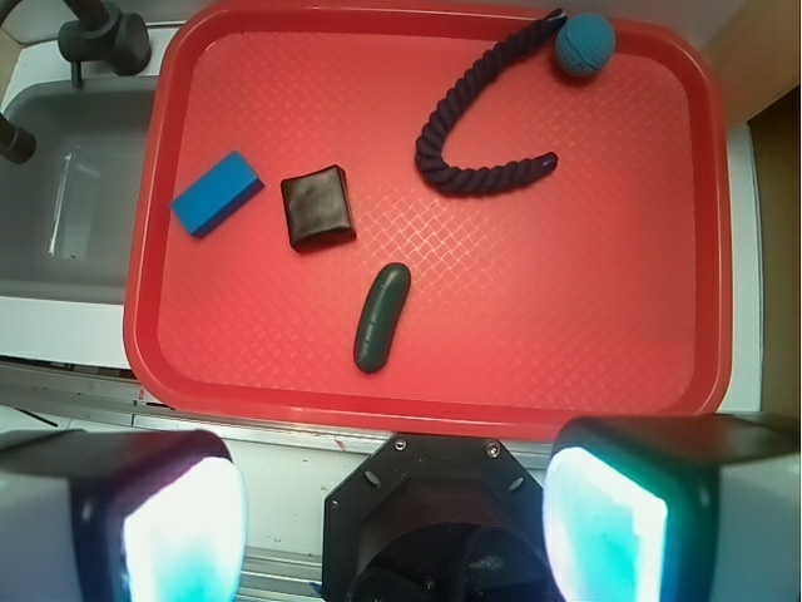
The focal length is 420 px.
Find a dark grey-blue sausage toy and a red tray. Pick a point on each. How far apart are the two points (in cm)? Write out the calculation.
Dark grey-blue sausage toy: at (381, 317), depth ~ 26.8 cm
Red tray: at (603, 337), depth ~ 28.2 cm
Offset across the image ~ 15.4 cm
Depth offset = 28.2 - 26.8 = 1.4 cm
Total distance = sqrt(offset across the image**2 + depth offset**2) = sqrt(15.4**2 + 1.4**2) = 15.5 cm
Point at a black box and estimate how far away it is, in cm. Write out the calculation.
Location: (317, 207)
Edges: (311, 173), (324, 246)
Span in the image = sqrt((324 - 311)**2 + (246 - 173)**2) = 74 px
True span ~ 5.1 cm
Depth = focal length * true span / span in the image = 420 * 5.1 / 74 = 28.9 cm
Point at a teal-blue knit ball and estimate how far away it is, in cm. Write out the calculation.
Location: (584, 44)
Edges: (555, 45), (614, 45)
Span in the image = 614 - 555 = 59 px
True span ~ 4.1 cm
Depth = focal length * true span / span in the image = 420 * 4.1 / 59 = 29.2 cm
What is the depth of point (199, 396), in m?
0.275
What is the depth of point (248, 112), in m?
0.300
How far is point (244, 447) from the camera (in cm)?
28.6
